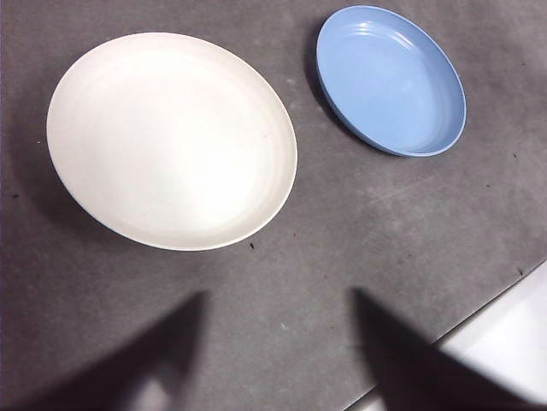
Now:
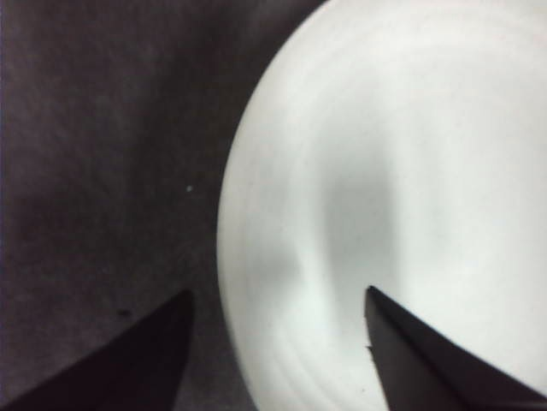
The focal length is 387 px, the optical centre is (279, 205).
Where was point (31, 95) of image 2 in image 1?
out of view
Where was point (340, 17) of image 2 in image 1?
[91, 62]
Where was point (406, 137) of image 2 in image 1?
[143, 109]
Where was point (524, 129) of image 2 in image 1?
[203, 100]
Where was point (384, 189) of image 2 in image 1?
[136, 130]
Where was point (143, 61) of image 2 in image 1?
[7, 94]
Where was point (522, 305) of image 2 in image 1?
[221, 172]
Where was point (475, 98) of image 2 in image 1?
[174, 90]
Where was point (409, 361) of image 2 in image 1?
on the gripper
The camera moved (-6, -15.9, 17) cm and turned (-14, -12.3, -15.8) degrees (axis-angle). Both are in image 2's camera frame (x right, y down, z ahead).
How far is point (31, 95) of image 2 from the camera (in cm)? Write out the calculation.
Match in image 1: out of view, so can't triangulate
Depth by eye ≈ 12.8 cm
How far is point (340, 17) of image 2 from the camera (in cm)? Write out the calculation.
Match in image 1: (91, 62)
Lens distortion: small
Without the rotation = (91, 62) rotated by (14, 12.3, 15.8) degrees = (227, -83)
Disparity in x = 227 - 340 = -113 px
Pixels from centre = 227 - 279 = -52 px
Depth = (focal length · move right - pixels from centre · move ahead) / disparity = (387 · (-6) - (-52) · 17) / (-113) = (-2322 - (-884)) / (-113) = -1438 / (-113) = 12.7 cm
